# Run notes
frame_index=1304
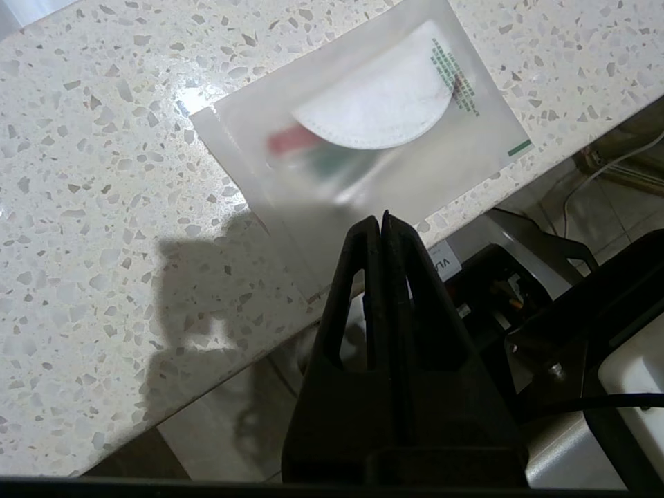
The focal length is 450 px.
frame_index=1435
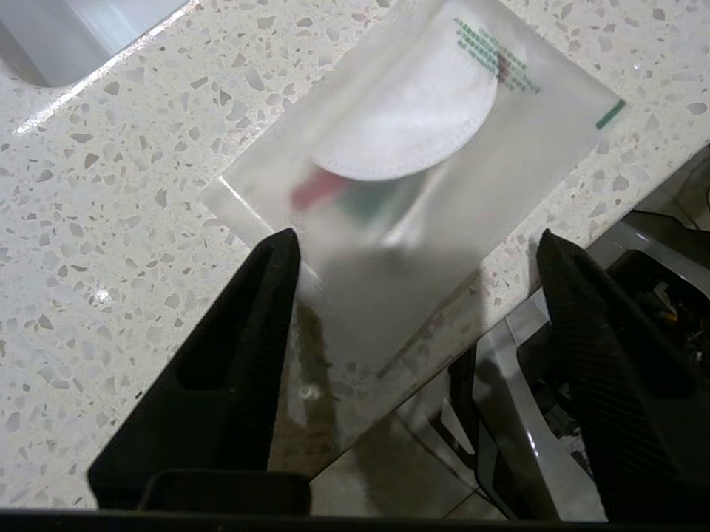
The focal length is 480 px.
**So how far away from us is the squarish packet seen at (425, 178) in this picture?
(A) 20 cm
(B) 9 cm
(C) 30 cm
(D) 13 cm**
(D)

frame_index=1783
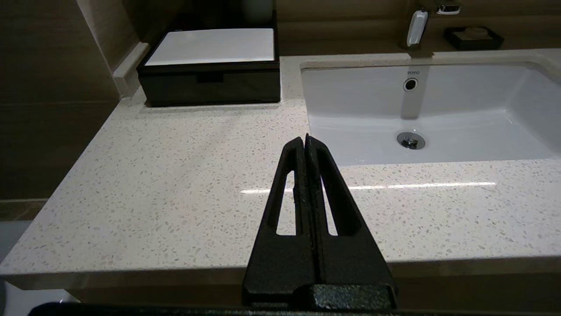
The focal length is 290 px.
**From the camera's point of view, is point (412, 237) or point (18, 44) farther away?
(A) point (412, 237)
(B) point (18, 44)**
(B)

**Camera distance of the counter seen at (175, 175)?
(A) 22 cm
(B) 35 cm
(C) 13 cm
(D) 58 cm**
(B)

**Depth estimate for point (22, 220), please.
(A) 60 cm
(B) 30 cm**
(A)

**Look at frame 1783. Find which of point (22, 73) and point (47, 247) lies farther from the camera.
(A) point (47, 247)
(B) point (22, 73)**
(B)

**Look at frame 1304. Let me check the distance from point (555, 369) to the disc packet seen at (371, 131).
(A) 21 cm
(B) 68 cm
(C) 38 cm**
(A)

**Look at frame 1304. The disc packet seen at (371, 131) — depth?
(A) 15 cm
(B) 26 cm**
(A)

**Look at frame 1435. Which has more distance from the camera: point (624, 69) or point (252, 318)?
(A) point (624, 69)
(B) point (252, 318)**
(A)

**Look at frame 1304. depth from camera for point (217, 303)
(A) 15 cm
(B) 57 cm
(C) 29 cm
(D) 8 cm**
(A)

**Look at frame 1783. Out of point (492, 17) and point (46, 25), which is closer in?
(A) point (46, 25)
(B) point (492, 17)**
(A)

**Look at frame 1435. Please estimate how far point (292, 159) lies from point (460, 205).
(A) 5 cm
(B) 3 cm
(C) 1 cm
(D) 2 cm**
(A)

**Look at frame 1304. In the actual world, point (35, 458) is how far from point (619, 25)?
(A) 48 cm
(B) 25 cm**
(B)

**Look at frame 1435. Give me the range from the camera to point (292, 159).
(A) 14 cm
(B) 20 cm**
(A)

